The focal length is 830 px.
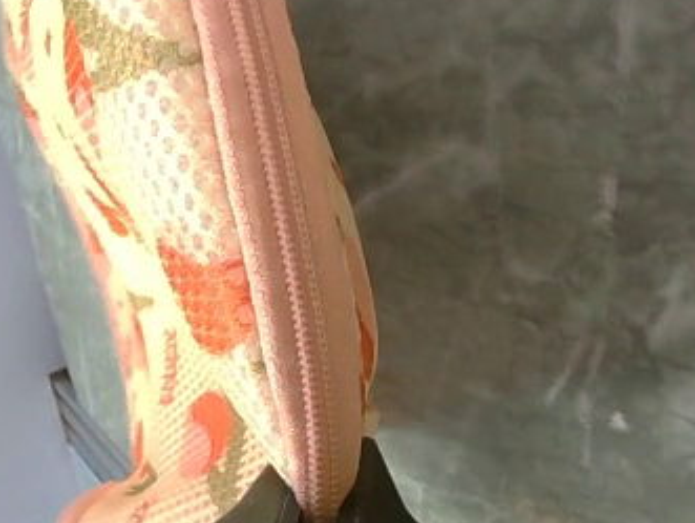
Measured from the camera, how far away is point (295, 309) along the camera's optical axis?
0.100 meters

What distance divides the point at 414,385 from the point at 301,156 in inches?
6.67

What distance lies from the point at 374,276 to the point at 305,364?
0.161 meters

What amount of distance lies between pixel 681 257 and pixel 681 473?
0.171 ft

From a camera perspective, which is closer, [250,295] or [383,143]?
[250,295]

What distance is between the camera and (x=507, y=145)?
199 millimetres

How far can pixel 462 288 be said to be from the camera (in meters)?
0.227

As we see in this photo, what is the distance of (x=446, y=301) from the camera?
23.5 centimetres

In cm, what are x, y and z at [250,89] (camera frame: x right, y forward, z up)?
(-1.1, 10.1, 2.0)

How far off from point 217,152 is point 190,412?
0.078 m

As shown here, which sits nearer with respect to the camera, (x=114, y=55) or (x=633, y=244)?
(x=114, y=55)

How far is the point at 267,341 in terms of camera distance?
3.97 inches

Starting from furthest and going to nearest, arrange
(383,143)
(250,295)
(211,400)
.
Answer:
(383,143)
(211,400)
(250,295)

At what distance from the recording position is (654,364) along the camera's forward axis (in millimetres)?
181

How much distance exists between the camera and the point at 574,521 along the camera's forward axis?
0.217 m

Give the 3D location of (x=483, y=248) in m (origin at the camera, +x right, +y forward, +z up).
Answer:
(0.035, 0.216, 0.003)

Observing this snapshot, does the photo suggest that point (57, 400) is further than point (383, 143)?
Yes

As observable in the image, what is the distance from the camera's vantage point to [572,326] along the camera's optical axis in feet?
0.649

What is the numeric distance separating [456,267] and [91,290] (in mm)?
358

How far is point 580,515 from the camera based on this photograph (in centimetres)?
21.5

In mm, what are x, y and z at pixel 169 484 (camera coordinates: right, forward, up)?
(-39, 175, -48)

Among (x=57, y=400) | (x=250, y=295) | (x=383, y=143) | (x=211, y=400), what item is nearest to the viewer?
(x=250, y=295)

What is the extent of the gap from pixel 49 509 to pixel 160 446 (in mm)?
646
